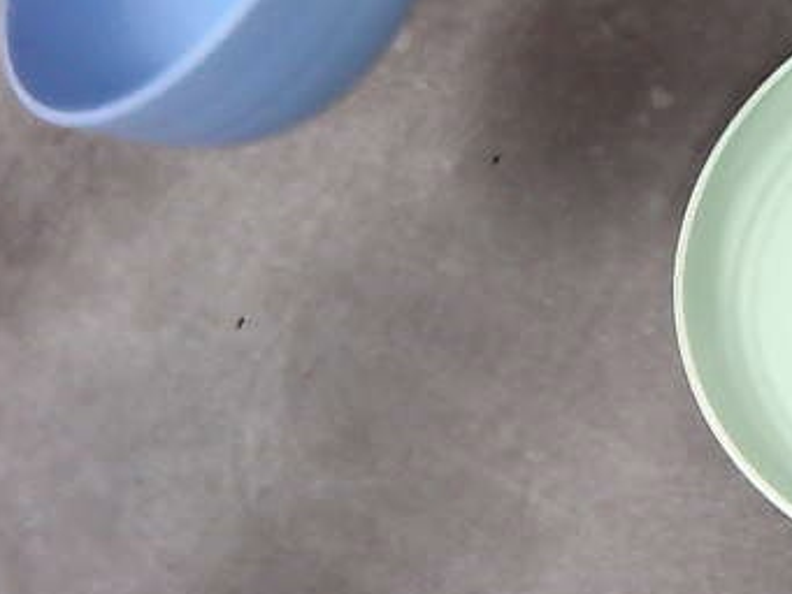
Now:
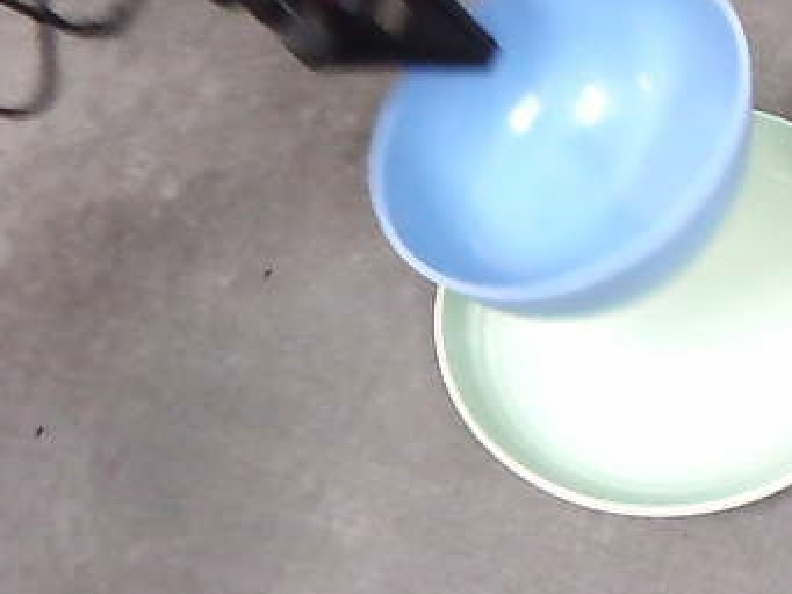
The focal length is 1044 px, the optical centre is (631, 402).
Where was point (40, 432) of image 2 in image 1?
[241, 324]
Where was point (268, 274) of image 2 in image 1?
[495, 161]
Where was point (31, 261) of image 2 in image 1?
hidden
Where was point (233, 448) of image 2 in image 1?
[431, 378]
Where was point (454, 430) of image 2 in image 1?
[687, 396]
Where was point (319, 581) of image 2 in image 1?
[505, 562]
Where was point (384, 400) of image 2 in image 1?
[608, 343]
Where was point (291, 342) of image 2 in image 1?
[510, 252]
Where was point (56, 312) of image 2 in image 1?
[270, 182]
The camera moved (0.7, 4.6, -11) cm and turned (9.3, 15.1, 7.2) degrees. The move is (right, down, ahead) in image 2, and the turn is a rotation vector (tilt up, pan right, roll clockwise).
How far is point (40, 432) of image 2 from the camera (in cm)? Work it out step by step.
In image 1: (241, 324)
Lens distortion: small
With the camera's turn undone = (241, 324) rotated by (-9.3, -15.1, -7.2) degrees = (-116, 572)
Disparity in x = -116 - 40 = -156 px
Pixels from centre = -116 - 631 = -747 px
Depth = (focal length * move right - pixels from centre * move ahead) / disparity = (1044 * 0.7 - (-747) * (-11)) / (-156) = (730.8 - 8217) / (-156) = -7486.2 / (-156) = 48.0 cm
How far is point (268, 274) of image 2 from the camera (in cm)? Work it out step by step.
In image 1: (495, 161)
Lens distortion: small
With the camera's turn undone = (495, 161) rotated by (-9.3, -15.1, -7.2) degrees = (184, 361)
Disparity in y = 361 - 274 = 87 px
Pixels from centre = 361 - 402 = -41 px
Depth = (focal length * move down - pixels from centre * move ahead) / disparity = (1044 * 4.6 - (-41) * (-11)) / 87 = (4802.4 - 451) / 87 = 4351.4 / 87 = 50.0 cm
